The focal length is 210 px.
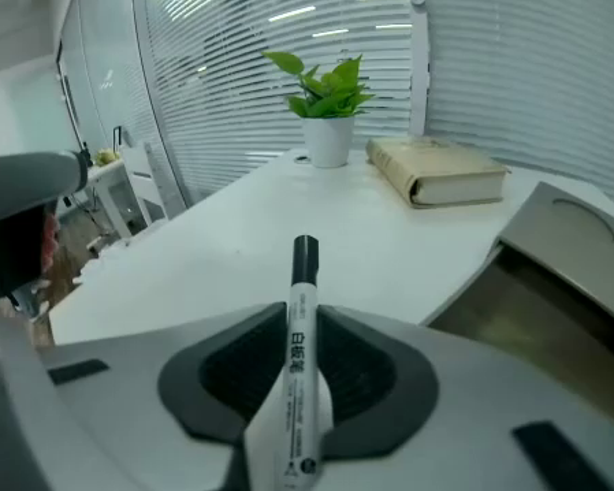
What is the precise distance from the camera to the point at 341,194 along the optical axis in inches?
11.37

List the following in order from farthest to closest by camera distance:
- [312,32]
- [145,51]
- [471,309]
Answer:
[145,51]
[312,32]
[471,309]

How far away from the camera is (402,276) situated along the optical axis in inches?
6.67

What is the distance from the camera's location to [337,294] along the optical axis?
166mm

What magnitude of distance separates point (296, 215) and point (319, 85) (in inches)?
9.35

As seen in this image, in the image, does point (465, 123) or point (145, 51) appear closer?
point (465, 123)

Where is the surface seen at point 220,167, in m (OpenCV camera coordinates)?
(-0.343, -0.298, 0.739)

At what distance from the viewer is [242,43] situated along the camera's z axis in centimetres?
38.7

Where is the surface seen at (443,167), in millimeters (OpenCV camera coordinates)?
(178, -95, 223)

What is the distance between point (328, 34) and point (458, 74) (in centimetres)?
29.6

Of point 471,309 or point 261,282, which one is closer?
point 471,309

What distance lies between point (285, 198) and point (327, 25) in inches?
16.33

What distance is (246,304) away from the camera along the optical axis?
0.551ft

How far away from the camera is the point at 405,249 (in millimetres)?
193

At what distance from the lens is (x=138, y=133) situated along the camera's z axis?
871mm

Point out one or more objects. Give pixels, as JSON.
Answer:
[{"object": "open grey cardboard box", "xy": [561, 330]}]

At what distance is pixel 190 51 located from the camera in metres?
0.455

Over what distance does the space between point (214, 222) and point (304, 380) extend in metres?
0.232
